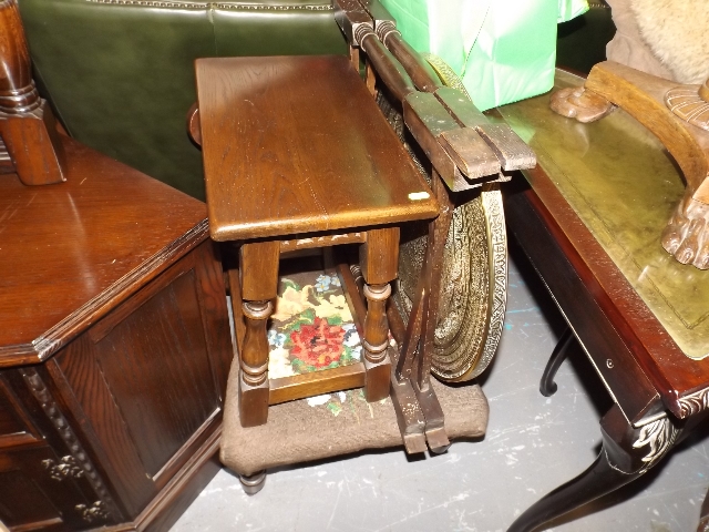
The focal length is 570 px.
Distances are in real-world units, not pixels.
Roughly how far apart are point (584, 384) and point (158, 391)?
124 centimetres

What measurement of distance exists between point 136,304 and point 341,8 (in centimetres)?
74

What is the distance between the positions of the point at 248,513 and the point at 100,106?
1072 millimetres

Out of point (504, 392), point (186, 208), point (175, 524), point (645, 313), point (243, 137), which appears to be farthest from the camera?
point (504, 392)

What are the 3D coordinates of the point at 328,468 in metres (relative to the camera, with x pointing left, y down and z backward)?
(0.07, 0.54, -1.51)

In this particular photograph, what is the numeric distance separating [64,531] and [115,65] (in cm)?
104

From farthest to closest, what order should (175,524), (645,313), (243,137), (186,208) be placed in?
1. (175,524)
2. (186,208)
3. (243,137)
4. (645,313)

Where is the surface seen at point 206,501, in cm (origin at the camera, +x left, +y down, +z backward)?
(38, 60, -144)

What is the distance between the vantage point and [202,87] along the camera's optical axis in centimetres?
104

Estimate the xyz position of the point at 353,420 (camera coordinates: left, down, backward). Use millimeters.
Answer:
(1, 331, -1216)

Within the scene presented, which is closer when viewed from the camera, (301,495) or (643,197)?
(643,197)

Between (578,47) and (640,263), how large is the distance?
927 millimetres

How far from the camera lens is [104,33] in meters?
1.26

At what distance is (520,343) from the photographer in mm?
1817

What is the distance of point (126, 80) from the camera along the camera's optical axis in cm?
135

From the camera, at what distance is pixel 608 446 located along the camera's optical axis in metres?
0.86

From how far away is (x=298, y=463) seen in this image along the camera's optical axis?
1.51m

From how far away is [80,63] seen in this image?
1.31 m

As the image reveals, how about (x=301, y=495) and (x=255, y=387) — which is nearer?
(x=255, y=387)

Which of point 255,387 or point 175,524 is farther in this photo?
point 175,524

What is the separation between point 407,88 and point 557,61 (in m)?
0.85

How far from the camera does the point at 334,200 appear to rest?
0.80 meters

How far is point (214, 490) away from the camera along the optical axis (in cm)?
146
